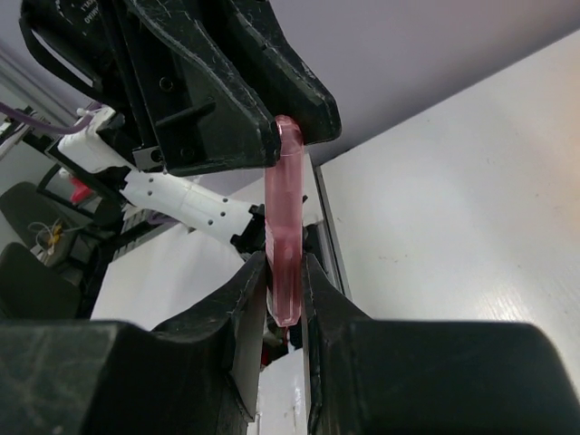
<question>I'd like the distance from the camera to the point at (496, 53). Tell me briefly.</question>
<answer>About 24.8 inches.</answer>
<question>Let me know the depth of the point at (349, 72). Answer in a sentence.</question>
<answer>It's roughly 24.8 inches from the lens.</answer>
<question>distance camera the point at (404, 45)
Tell me briefly.</question>
<answer>Approximately 23.9 inches.</answer>
<question>Estimate depth: the point at (540, 159). Answer in a sentence.</question>
<answer>It's about 18.3 inches away.</answer>
<question>Is it the point at (68, 243) or the point at (426, 82) that's farther from the camera? Answer in a sentence.</question>
<answer>I'd go with the point at (68, 243).</answer>
<question>What's the distance from my viewpoint to the point at (72, 114)? Answer in a sentence.</question>
<answer>It's about 23.4 inches away.</answer>
